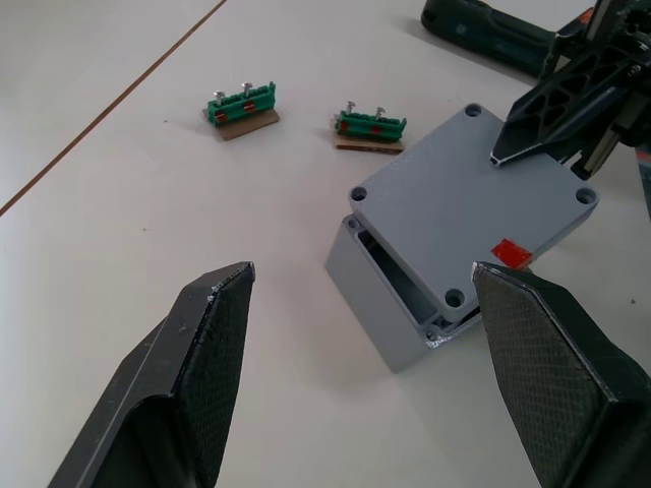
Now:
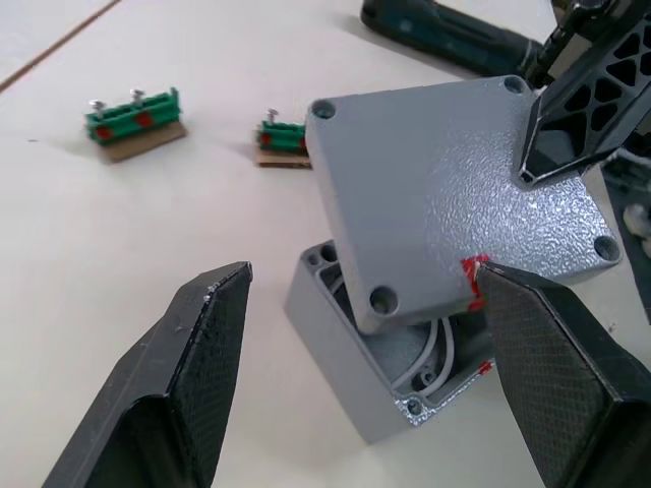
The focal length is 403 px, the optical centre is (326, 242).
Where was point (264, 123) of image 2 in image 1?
[343, 113]
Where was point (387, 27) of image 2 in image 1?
[443, 31]
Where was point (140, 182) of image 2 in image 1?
[246, 157]
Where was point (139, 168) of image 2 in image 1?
[245, 145]
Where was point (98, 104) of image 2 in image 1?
[219, 94]
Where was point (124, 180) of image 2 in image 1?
[234, 154]
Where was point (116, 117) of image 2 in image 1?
[229, 104]
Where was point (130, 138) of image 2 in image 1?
[238, 122]
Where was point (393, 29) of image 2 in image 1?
[449, 33]
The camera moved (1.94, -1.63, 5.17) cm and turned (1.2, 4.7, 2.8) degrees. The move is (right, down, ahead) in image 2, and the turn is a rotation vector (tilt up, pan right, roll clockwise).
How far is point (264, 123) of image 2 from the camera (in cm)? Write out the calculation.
In image 1: (343, 113)
Lens distortion: small
With the camera's turn undone = (343, 113) rotated by (-1.2, -4.7, -2.8) degrees = (304, 122)
Parallax in x = 304 - 264 = 40 px
Pixels from centre = 304 - 326 = -22 px
Depth = (focal length * move right - pixels from centre * move ahead) / parallax = (403 * 1.94 - (-22) * 5.17) / 40 = (781.82 - (-113.74)) / 40 = 895.56 / 40 = 22.4 cm
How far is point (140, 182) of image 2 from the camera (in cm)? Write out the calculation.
In image 1: (246, 157)
Lens distortion: small
With the camera's turn undone = (246, 157) rotated by (-1.2, -4.7, -2.8) degrees = (207, 169)
Parallax in x = 207 - 140 = 67 px
Pixels from centre = 207 - 326 = -119 px
Depth = (focal length * move right - pixels from centre * move ahead) / parallax = (403 * 1.94 - (-119) * 5.17) / 67 = (781.82 - (-615.23)) / 67 = 1397.05 / 67 = 20.9 cm
